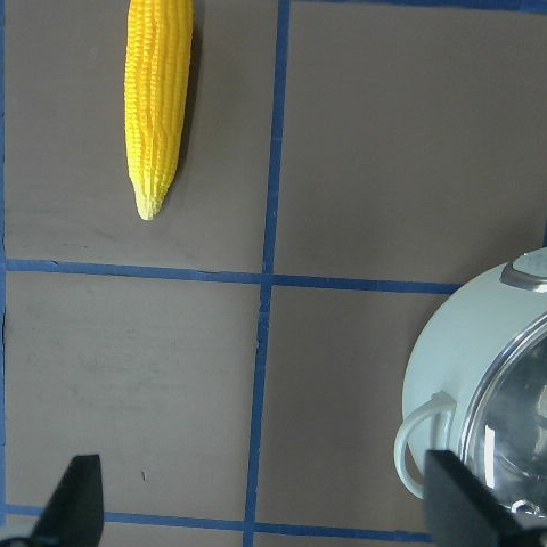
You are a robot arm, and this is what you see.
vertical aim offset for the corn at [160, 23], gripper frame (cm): up 22.4
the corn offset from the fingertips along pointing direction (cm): 26.7
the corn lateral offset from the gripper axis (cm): left 5.6
